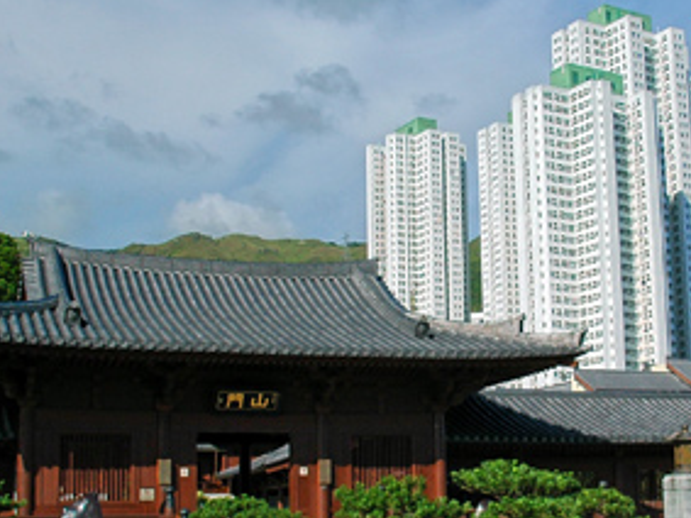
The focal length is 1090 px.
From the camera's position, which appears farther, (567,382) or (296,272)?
(567,382)

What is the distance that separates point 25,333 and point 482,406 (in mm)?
12391

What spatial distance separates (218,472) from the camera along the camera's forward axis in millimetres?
49970

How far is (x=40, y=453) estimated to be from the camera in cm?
2308

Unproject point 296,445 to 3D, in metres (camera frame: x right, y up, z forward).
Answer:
(-1.12, -4.38, 25.61)

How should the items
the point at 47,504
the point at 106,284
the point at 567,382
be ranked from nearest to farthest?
the point at 47,504 → the point at 106,284 → the point at 567,382

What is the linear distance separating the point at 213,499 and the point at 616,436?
15.3 metres

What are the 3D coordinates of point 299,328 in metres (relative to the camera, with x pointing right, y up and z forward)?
(-1.10, -1.71, 26.84)

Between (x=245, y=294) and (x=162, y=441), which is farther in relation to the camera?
(x=245, y=294)

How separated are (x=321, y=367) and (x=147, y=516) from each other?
495 centimetres

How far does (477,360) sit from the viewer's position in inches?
983

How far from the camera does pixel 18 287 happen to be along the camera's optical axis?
4839 cm

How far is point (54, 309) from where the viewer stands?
24283mm

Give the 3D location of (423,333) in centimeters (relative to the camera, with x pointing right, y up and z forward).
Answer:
(190, -181, 2634)

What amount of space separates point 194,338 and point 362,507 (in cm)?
1387

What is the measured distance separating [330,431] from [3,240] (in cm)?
3001

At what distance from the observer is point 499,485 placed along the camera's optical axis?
9946mm

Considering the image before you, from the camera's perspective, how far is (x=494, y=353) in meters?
24.9

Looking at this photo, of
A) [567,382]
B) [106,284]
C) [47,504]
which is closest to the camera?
[47,504]

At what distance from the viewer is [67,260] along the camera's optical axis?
28.0 m

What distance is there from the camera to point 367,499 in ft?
37.1

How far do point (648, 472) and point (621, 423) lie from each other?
1.51 meters
